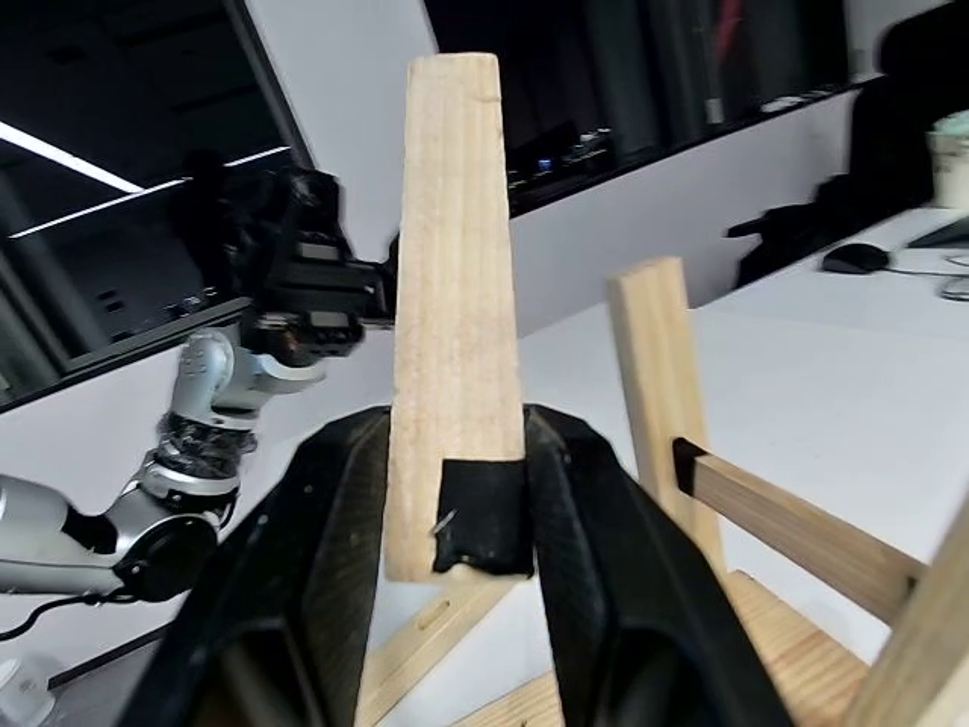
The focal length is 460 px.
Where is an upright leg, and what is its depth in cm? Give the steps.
Position in the image: (657, 364)
Opposite edges: (629, 424), (703, 413)
Apparent span = √((703 - 629)² + (424 - 413)²) = 75 px
Real span ≈ 3.9 cm
Distance = focal length · real span / apparent span = 460 · 3.9 / 75 = 23.9 cm
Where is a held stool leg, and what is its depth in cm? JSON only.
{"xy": [453, 227], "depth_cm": 11.6}
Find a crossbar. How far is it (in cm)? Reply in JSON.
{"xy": [788, 524], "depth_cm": 19.0}
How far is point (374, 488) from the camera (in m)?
0.081
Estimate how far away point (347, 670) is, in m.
0.067
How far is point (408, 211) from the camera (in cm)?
12.0
